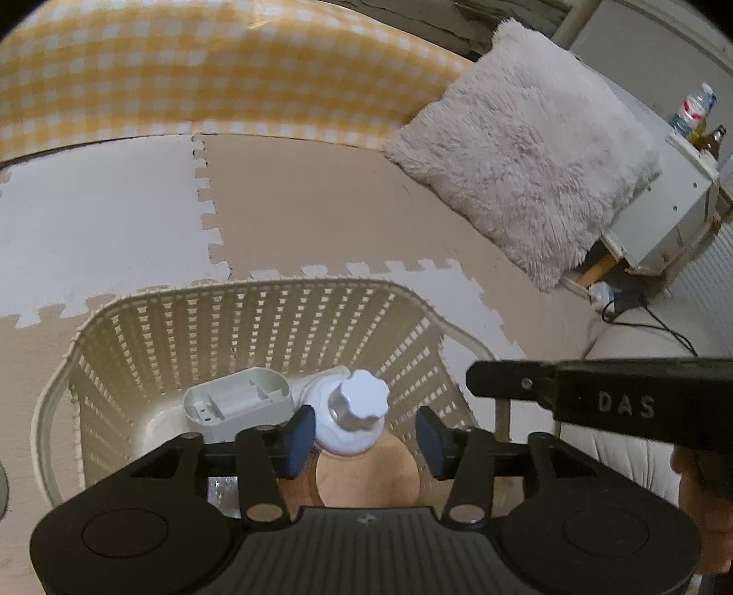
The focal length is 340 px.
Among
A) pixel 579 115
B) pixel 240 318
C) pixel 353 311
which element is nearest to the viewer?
pixel 240 318

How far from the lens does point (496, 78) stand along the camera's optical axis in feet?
1.274

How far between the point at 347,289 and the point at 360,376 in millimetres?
48

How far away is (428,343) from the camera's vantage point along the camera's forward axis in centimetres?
19.8

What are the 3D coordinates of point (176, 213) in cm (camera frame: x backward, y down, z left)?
(-28.6, -11.9, 18.8)

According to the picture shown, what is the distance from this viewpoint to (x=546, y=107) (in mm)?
365

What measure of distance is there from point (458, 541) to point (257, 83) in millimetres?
500

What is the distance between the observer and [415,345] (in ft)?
0.674

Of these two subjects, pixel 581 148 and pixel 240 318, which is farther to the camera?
pixel 581 148

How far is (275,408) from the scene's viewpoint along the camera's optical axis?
17.9cm

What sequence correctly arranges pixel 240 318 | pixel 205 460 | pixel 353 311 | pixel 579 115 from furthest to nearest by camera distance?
pixel 579 115 → pixel 353 311 → pixel 240 318 → pixel 205 460

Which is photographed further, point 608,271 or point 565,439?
point 608,271

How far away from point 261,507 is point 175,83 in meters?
0.469

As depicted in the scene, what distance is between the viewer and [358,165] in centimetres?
47.5

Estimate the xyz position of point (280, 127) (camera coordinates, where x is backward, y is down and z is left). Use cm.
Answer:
(-43.7, -31.2, 12.9)

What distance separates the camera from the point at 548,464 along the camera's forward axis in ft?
0.248

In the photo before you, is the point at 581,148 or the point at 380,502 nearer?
the point at 380,502

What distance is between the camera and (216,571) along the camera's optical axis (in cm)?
4.2

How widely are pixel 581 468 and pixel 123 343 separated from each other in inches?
7.35

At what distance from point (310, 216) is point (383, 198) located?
132 mm

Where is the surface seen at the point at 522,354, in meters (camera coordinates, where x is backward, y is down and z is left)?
(-0.368, 0.024, -0.183)

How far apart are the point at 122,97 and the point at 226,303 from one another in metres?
0.383

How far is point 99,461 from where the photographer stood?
0.110m
